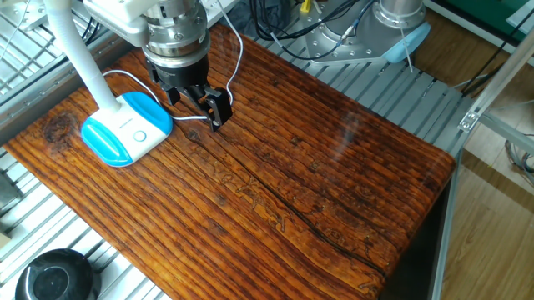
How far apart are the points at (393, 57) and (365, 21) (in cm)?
10.7
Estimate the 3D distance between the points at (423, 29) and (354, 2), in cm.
17.0
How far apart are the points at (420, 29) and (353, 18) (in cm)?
15.6
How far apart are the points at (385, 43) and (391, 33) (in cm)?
3.3
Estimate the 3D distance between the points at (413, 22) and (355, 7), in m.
0.148
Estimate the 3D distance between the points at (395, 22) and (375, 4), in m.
0.068
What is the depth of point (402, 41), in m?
0.849
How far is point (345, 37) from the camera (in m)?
0.994
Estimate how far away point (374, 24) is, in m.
0.865
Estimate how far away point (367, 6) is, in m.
0.889
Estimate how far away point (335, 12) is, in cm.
94.6
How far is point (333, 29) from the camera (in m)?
0.989
